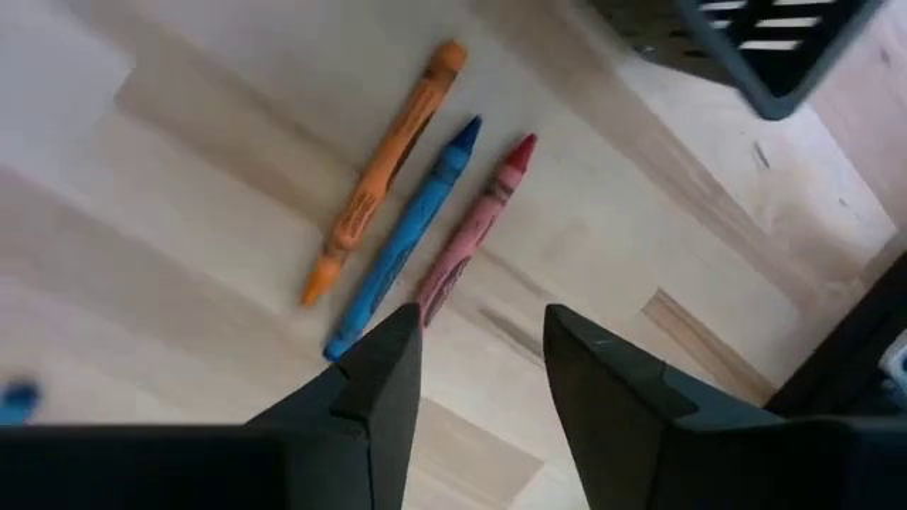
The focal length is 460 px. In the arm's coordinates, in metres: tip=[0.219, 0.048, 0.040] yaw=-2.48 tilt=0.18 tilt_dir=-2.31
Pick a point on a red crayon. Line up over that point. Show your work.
Red crayon: at (486, 210)
Spot straight below the gripper: (456, 258)
Offset right in the picture ≈ 0.010 m
Offset up in the picture ≈ 0.016 m
Picture right, in the arm's axes = (cos(yaw), sin(yaw)) = (cos(-2.48), sin(-2.48)) = (-0.789, -0.614)
Picture up, in the arm's axes = (-sin(yaw), cos(yaw)) = (0.614, -0.789)
Move = offset right × picture right + offset up × picture up = 0.010 × (-0.789, -0.614) + 0.016 × (0.614, -0.789) = (0.002, -0.019) m
New position = tip + move = (0.219, 0.048) + (0.002, -0.019) = (0.221, 0.029) m
Distance to move = √(0.002² + (-0.019)²) = 0.019 m
Lined up before the move (within 0.02 m)? 0.019 < 0.02, so yes
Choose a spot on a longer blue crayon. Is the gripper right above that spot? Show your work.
Longer blue crayon: at (451, 163)
Spot straight below the gripper: (456, 258)
Offset right in the picture ≈ -0.002 m
Offset up in the picture ≈ 0.032 m
Picture right, in the arm's axes = (cos(yaw), sin(yaw)) = (cos(-2.48), sin(-2.48)) = (-0.789, -0.614)
Picture up, in the arm's axes = (-sin(yaw), cos(yaw)) = (0.614, -0.789)
Move = offset right × picture right + offset up × picture up = -0.002 × (-0.789, -0.614) + 0.032 × (0.614, -0.789) = (0.021, -0.024) m
New position = tip + move = (0.219, 0.048) + (0.021, -0.024) = (0.240, 0.024) m
Distance to move = √(0.021² + (-0.024)²) = 0.032 m
Lined up (within 0.02 m)? 0.032 ≥ 0.02, so no
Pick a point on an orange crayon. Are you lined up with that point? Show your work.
Orange crayon: at (448, 58)
Spot straight below the gripper: (456, 258)
Offset right in the picture ≈ -0.002 m
Offset up in the picture ≈ 0.062 m
Picture right, in the arm's axes = (cos(yaw), sin(yaw)) = (cos(-2.48), sin(-2.48)) = (-0.789, -0.614)
Picture up, in the arm's axes = (-sin(yaw), cos(yaw)) = (0.614, -0.789)
Move = offset right × picture right + offset up × picture up = -0.002 × (-0.789, -0.614) + 0.062 × (0.614, -0.789) = (0.040, -0.048) m
New position = tip + move = (0.219, 0.048) + (0.040, -0.048) = (0.259, 0.000) m
Distance to move = √(0.040² + (-0.048)²) = 0.062 m
Lined up (within 0.02 m)? 0.062 ≥ 0.02, so no
